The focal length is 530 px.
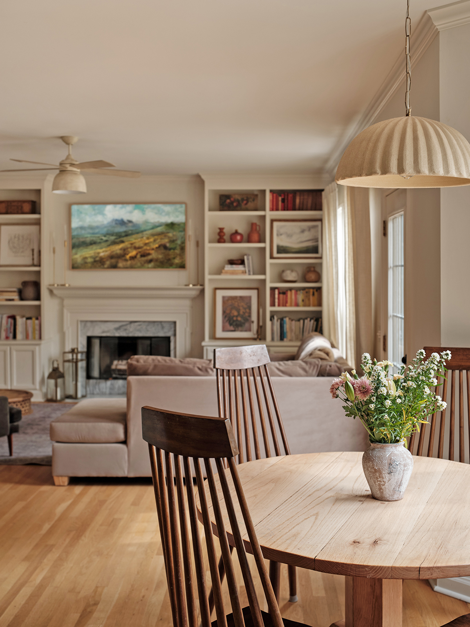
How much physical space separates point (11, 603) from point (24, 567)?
309mm

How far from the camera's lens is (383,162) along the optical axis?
1364 millimetres

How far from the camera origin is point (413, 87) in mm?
3027

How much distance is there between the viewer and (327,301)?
6195 mm

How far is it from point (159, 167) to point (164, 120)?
183cm

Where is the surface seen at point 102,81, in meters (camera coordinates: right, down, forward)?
(-0.85, -1.48, 3.41)

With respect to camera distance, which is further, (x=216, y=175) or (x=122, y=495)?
(x=216, y=175)

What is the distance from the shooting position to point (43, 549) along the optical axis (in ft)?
8.95

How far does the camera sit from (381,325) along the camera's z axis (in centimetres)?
401

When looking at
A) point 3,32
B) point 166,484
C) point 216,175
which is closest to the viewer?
point 166,484

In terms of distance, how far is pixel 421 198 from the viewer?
2863 mm

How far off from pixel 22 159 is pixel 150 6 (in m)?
3.60

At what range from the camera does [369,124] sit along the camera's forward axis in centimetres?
414

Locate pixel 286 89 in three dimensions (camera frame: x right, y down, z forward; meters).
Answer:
(0.35, -1.50, 3.57)

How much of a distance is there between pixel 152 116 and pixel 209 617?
3.79 metres

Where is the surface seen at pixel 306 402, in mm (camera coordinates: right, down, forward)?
(464, 579, 3479)

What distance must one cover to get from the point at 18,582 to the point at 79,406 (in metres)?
1.66

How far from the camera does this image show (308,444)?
349cm

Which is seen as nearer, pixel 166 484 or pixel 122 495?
pixel 166 484

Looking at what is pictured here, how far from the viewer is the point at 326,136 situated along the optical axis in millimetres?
4684

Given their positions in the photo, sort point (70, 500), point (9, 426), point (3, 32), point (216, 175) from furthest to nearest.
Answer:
point (216, 175) → point (9, 426) → point (70, 500) → point (3, 32)

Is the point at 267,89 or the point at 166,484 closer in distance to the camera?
the point at 166,484

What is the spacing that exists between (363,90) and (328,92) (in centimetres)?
23
